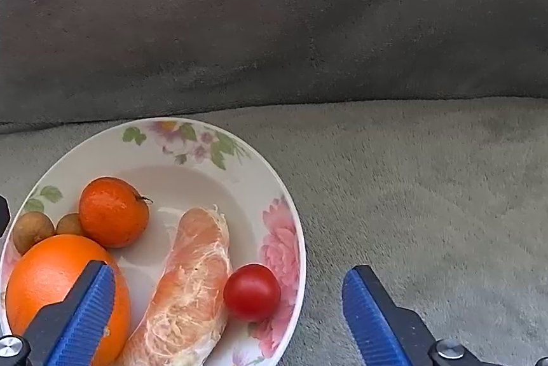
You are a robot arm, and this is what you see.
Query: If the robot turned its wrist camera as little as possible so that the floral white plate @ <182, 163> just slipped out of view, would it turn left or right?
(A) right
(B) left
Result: (A) right
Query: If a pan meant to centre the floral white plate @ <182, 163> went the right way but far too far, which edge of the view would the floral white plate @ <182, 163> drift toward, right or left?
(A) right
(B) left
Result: (A) right
